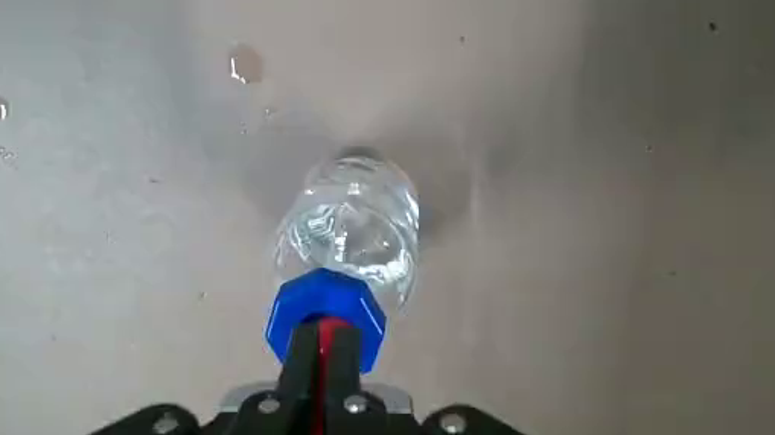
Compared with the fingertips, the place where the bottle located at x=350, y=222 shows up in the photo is higher.
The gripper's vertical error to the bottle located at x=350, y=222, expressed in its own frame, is 2.2 centimetres up.
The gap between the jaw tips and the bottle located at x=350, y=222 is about 6.0 centimetres.
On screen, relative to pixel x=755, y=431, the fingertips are higher.
